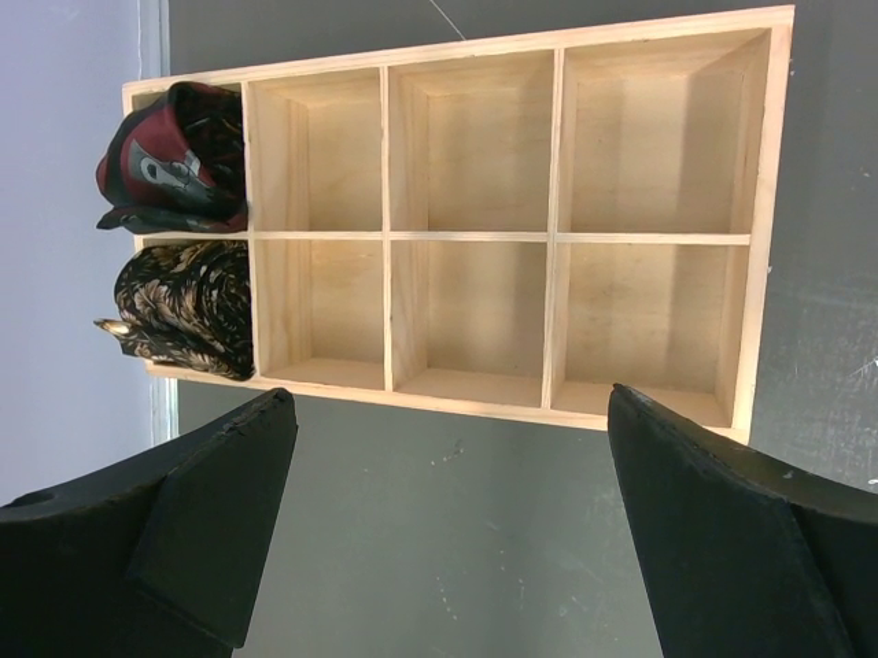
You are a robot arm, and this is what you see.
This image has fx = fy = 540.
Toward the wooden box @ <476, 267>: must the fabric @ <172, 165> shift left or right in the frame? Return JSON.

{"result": "right"}

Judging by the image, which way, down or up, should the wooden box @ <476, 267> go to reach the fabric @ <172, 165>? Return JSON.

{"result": "up"}

